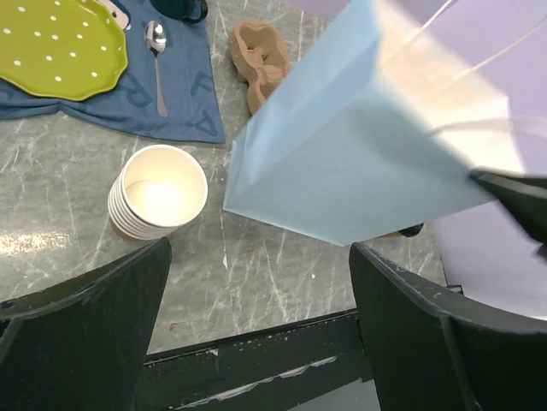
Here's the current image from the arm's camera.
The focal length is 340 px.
The z-distance from the camera to the spoon at (156, 51) is 56 centimeters.
The camera is separated from the brown pulp cup carrier at (261, 56) by 65 centimeters.
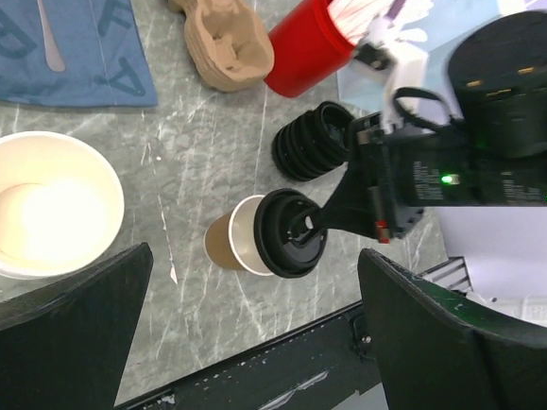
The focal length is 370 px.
The z-distance from the camera to the red tumbler at (302, 46) is 50 centimeters.
The camera is separated from the carrier at (217, 27) by 48 centimeters.
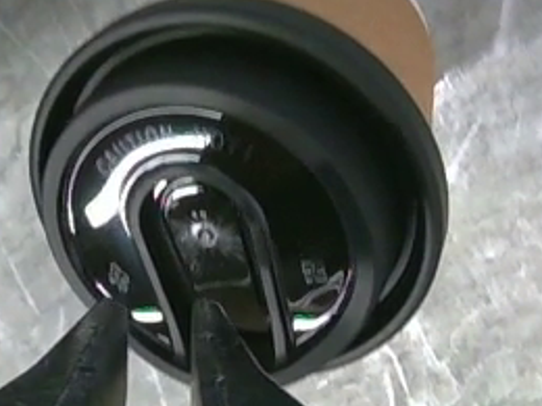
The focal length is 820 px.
The z-distance from the camera to the lid at (234, 200) is 15 centimeters.
The camera is separated from pixel (311, 186) by 15 centimeters.
